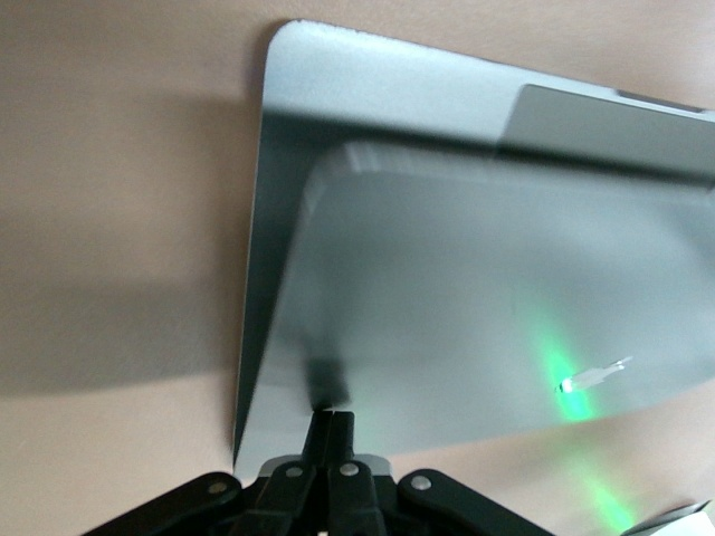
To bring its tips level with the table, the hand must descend 4.0 cm.
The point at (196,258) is 0.0 cm above the table.
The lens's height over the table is 13.1 cm.
